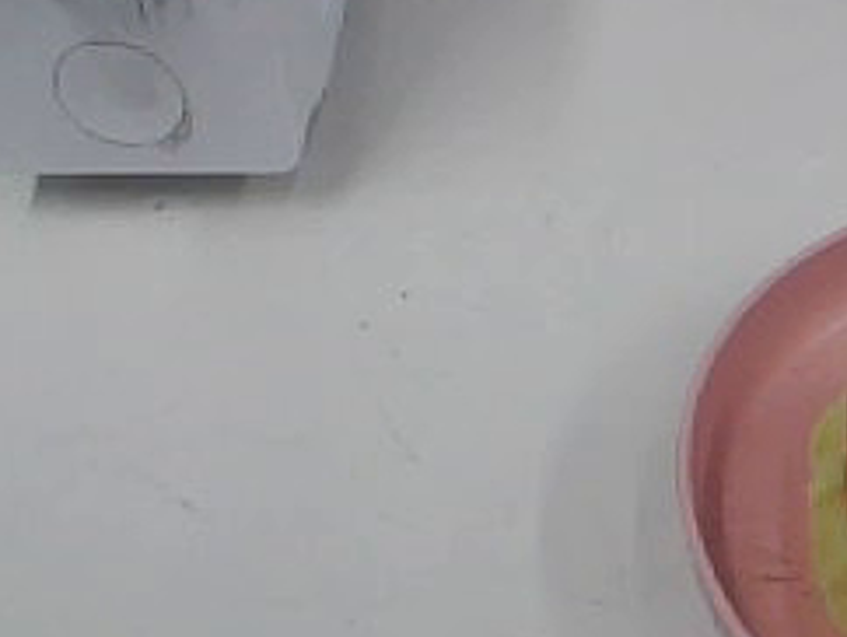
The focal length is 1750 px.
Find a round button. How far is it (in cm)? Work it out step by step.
Location: (117, 92)
Opposite edges: (57, 94), (183, 94)
Apparent size = 183 - 57 = 126 px
True size ≈ 3.6 cm
Depth = focal length · true size / apparent size = 1750 · 3.6 / 126 = 50.0 cm
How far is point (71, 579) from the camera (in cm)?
44.6
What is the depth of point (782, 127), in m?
0.56
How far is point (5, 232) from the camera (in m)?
0.53
